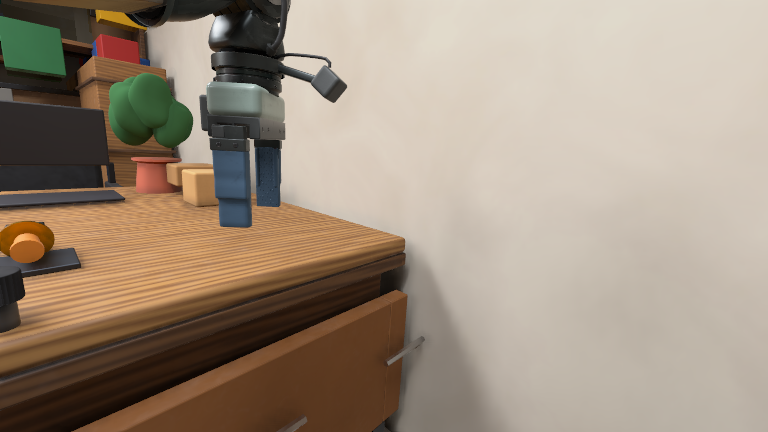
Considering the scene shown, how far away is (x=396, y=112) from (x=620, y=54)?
1.876 feet

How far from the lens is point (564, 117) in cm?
69.9

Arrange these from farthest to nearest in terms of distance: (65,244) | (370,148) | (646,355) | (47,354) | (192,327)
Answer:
(370,148) → (65,244) → (646,355) → (192,327) → (47,354)

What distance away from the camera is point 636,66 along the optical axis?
1.997ft

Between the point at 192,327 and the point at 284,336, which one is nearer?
the point at 192,327

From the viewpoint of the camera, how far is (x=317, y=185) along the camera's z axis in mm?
1332

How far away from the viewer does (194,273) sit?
2.039 feet

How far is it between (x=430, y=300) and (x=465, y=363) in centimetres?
20.3

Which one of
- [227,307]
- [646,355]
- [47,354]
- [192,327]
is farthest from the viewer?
[646,355]

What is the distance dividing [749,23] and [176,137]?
5.766 feet

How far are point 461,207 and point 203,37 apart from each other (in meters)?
1.98

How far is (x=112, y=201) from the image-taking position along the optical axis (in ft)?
3.96

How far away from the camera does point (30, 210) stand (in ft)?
3.30

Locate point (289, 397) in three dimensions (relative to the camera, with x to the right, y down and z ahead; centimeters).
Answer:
(-21.2, 40.7, 71.6)

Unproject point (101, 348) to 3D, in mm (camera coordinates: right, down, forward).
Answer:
(-412, 193, 467)

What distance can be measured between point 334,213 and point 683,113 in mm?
1032

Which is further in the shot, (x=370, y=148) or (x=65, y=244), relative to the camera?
(x=370, y=148)

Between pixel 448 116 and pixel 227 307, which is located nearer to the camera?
pixel 227 307

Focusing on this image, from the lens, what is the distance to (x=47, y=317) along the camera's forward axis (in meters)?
0.45

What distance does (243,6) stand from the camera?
0.964 feet

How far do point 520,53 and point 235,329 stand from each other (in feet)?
2.89

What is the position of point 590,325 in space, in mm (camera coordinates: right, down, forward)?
(459, 244, 711)

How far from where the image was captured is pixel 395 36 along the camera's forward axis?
0.98 meters
